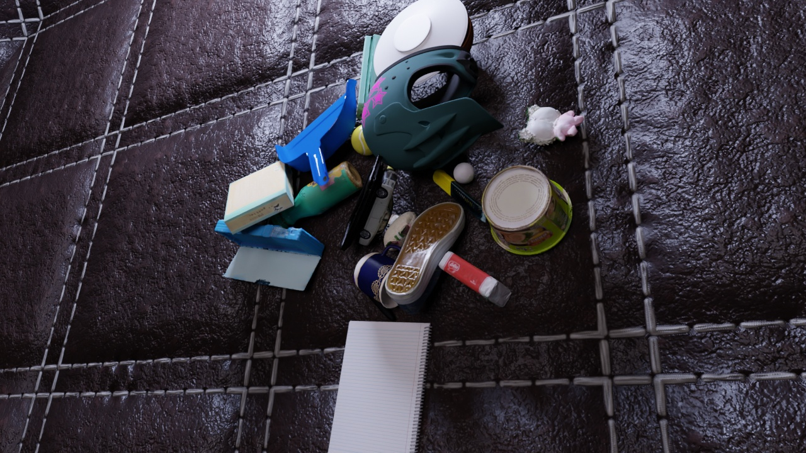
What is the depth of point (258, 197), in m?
1.233
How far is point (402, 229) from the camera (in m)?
1.085
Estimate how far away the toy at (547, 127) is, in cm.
104.4
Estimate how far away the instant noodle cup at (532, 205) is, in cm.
97.9
